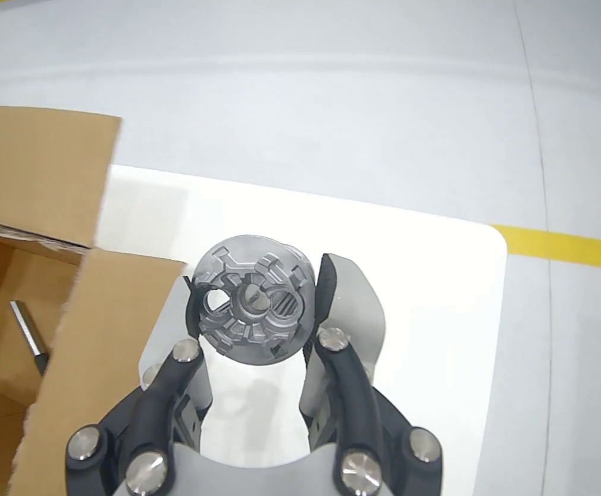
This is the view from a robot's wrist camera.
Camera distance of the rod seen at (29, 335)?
Approximately 35.2 cm.
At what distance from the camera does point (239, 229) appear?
Looks like 40.3 cm.
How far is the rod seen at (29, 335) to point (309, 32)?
About 153.7 cm apart.
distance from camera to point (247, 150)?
It's about 114.8 cm away.
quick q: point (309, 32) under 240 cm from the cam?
Yep
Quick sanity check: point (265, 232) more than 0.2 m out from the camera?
Yep
